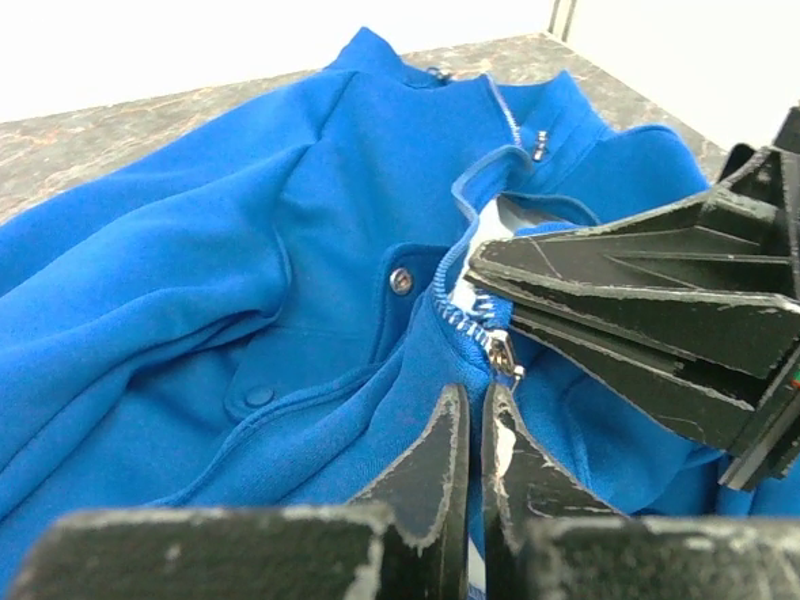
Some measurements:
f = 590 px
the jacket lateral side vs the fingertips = Left
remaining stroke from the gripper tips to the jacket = 4.3 inches
